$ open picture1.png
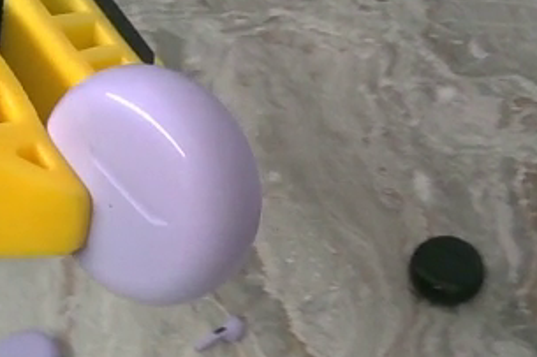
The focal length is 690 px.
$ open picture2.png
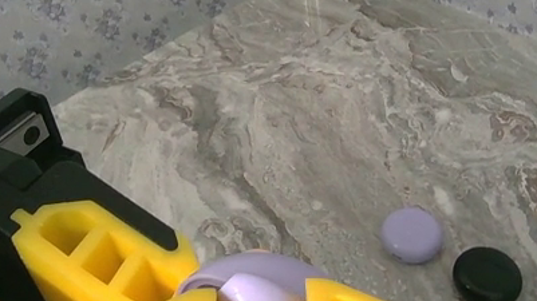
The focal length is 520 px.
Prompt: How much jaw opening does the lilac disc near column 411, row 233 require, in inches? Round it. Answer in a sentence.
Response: Side to side, the width of the lilac disc near column 411, row 233 is about 2 inches.

